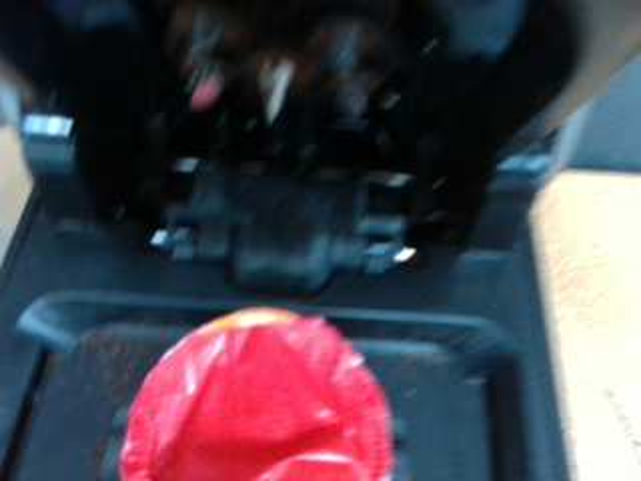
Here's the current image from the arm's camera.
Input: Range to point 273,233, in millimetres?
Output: 131
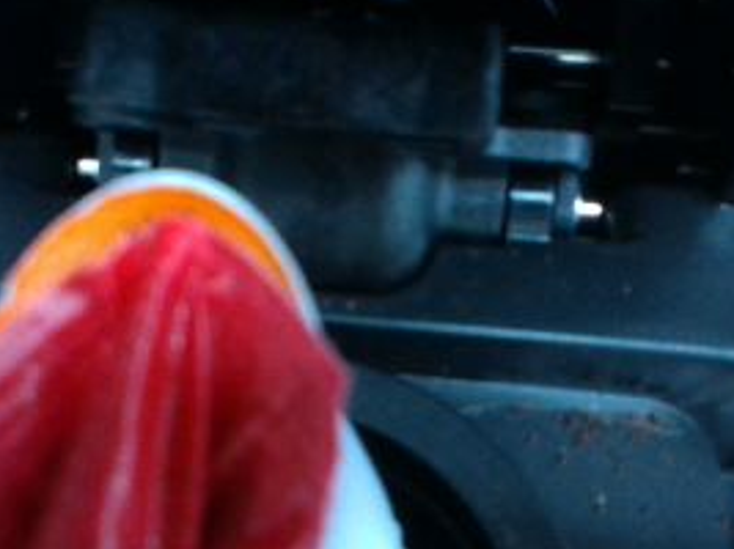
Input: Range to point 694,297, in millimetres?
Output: 86
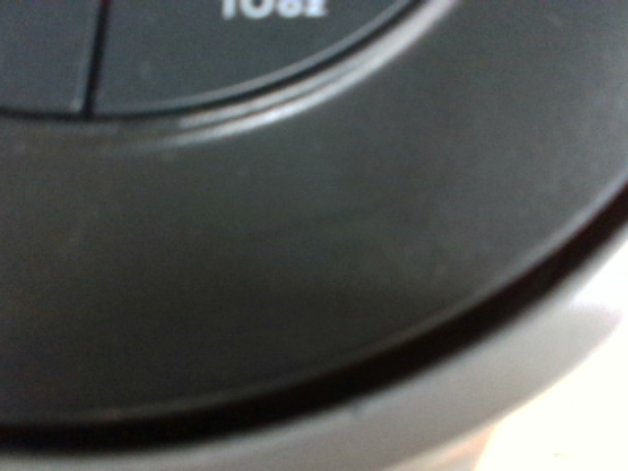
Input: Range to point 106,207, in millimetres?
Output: 43
